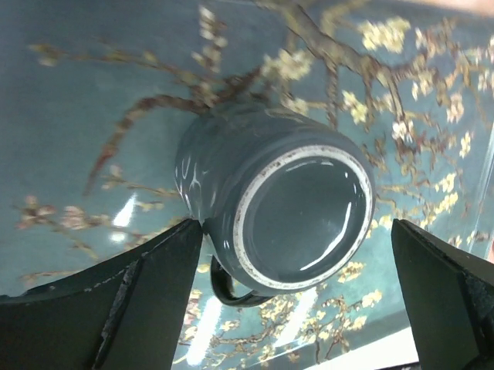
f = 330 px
Q1. To land on the dark mug at (275, 180), should the blossom-patterned tray at (96, 73) move up or down on screen?
a: down
b: up
A1. a

Q2. Does shifting the gripper rightward move it toward the blossom-patterned tray at (96, 73)?
a: No
b: Yes
A2. a

Q3. The blossom-patterned tray at (96, 73) is fixed in place; which horizontal direction should the dark mug at (275, 180) be shifted to reach it?
a: left
b: right
A3. a

